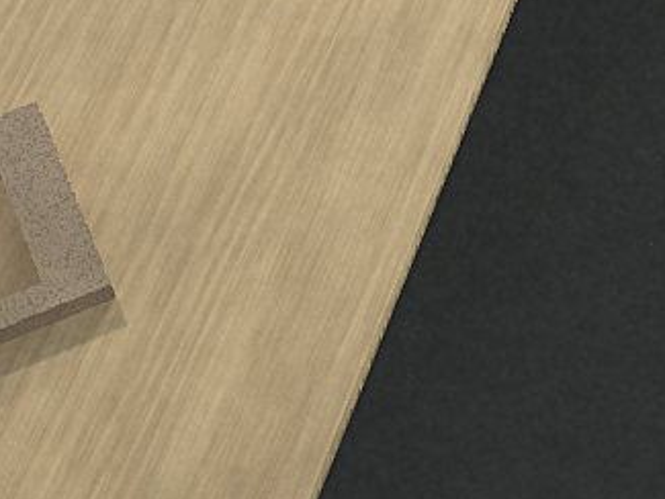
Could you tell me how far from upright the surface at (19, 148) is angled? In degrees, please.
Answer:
90 deg
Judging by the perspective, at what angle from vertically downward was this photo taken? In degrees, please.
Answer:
19 deg
